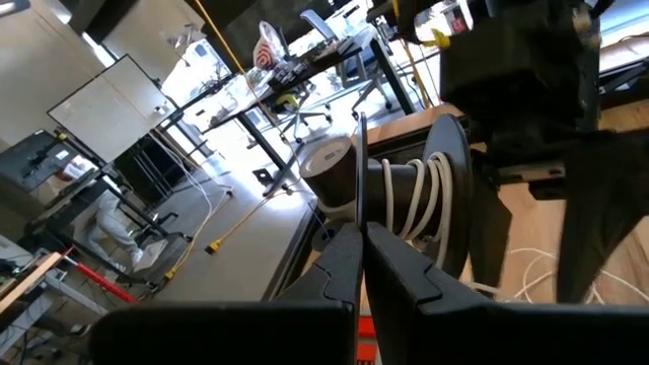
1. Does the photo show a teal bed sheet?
no
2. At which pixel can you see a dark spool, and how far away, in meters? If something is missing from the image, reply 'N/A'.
406,193, 0.14 m
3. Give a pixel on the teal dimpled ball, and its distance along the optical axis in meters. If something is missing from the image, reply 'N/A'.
N/A
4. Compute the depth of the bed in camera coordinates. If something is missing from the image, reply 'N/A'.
N/A
